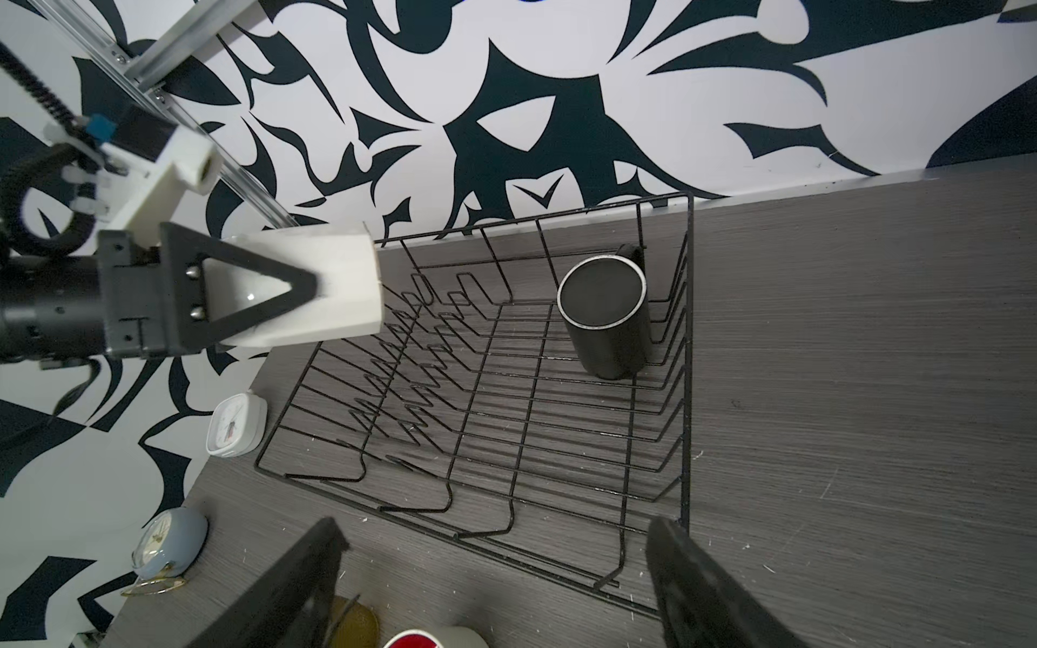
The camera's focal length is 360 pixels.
If you guide a person facing the camera toward the white square clock located at column 236, row 423 by clock directions, with 12 straight ahead, is it closer to 9 o'clock or 3 o'clock?
[A] 9 o'clock
[B] 3 o'clock
B

Trimming the picture from its right side, which would disappear sooner: the pale blue alarm clock located at column 169, row 541 or the black mug?
[A] the pale blue alarm clock
[B] the black mug
B

If the white square clock located at column 236, row 423 and the black mug swapped places, would the white square clock located at column 236, row 423 look smaller to the camera afterward?
[A] yes
[B] no
B

Would the black mug have to move rightward in the image to sit directly above or below the white square clock located at column 236, row 423?
[A] no
[B] yes
A

Suppose a depth sensor's output is colored so far things are bright and near things are dark. Which of the white square clock located at column 236, row 423 or the black mug shows up darker?
[A] the white square clock
[B] the black mug
B

